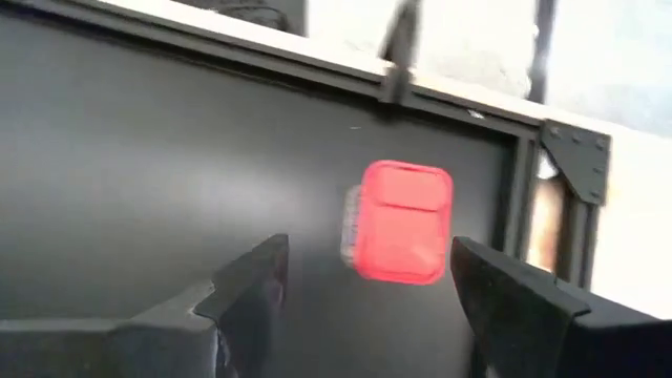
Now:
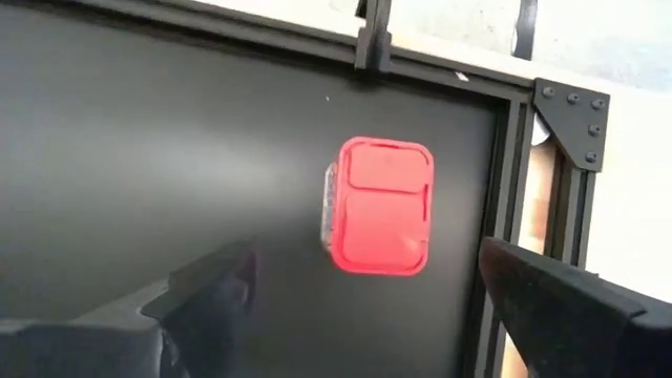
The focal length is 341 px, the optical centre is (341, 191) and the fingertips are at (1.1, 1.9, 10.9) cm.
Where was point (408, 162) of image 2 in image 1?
[430, 183]
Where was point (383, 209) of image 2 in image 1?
[405, 224]
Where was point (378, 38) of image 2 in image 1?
[402, 77]
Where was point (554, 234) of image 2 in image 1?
[561, 262]
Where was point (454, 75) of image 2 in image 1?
[468, 112]
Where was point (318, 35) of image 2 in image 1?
[347, 72]
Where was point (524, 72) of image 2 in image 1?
[534, 113]
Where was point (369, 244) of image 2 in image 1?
[390, 254]
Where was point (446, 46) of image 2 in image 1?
[463, 87]
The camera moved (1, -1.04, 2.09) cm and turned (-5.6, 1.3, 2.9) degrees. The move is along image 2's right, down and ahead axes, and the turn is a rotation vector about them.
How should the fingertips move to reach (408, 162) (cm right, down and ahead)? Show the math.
In image 1: (430, 183)
Lens distortion: small, but the point shifts too little to triangulate reliably
Depth ≈ 16.7 cm
Right of the camera = (x - centre x) × depth / focal length = (408 - 341) × 16.7 / 341 = 3.3 cm
Down from the camera = (y - centre y) × depth / focal length = (162 - 191) × 16.7 / 341 = -1.4 cm
Offset = (right, down, depth) - fingertips = (3.3, -1.4, 16.7) - (1.1, 1.9, 10.9) = (2.2, -3.3, 5.8) cm
Would the fingertips close on that exact spot? no
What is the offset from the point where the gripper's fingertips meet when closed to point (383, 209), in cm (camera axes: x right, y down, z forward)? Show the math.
In image 1: (405, 224)
Lens distortion: small
With the camera's turn undone = (405, 224) rotated by (5.6, -1.3, -2.9) degrees = (398, 187)
Parallax in y = 187 - 209 = -22 px
Pixels from centre = 187 - 191 = -4 px
Depth = (focal length × move down - pixels from centre × move ahead) / parallax = (341 × (-1.04) - (-4) × 2.09) / (-22) = (-354.64 - (-8.36)) / (-22) = -346.28 / (-22) = 15.7 cm
Right of the camera = (x - centre x) × depth / focal length = (383 - 341) × 15.7 / 341 = 1.9 cm
Down from the camera = (y - centre y) × depth / focal length = (209 - 191) × 15.7 / 341 = 0.8 cm
Offset = (right, down, depth) - fingertips = (1.9, 0.8, 15.7) - (1.1, 1.9, 10.9) = (0.8, -1.1, 4.8) cm
Would the fingertips close on that exact spot? no
